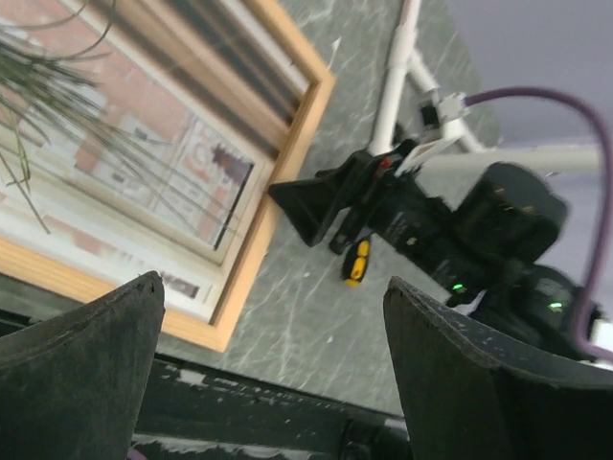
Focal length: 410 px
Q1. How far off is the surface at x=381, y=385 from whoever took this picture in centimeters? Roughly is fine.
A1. Looks like 67 centimeters.

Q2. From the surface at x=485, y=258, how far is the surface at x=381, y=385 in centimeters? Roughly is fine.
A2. ~40 centimeters

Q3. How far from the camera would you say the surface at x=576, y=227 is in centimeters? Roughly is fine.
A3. 89 centimeters.

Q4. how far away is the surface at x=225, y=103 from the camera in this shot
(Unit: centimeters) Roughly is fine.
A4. 40 centimeters.

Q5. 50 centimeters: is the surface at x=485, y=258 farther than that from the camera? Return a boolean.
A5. false

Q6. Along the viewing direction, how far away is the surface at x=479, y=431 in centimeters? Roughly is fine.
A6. It's roughly 7 centimeters from the lens.

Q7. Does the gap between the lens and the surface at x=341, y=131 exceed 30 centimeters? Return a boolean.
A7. true

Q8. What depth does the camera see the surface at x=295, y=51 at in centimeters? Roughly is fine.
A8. 47 centimeters, roughly.

